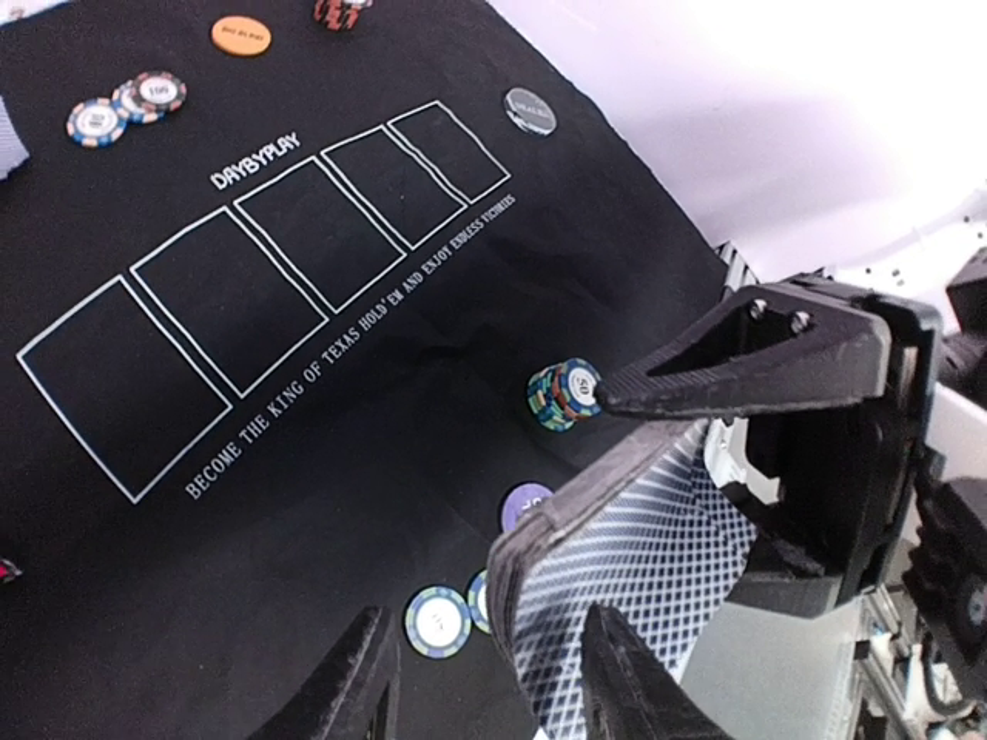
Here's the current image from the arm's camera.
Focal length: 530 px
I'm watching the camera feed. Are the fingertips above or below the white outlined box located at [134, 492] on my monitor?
Below.
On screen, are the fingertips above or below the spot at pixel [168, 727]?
Above.
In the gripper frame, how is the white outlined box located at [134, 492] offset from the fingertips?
0.164 m to the left / 0.052 m down / 0.091 m forward.
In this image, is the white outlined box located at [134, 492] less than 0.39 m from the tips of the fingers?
Yes.
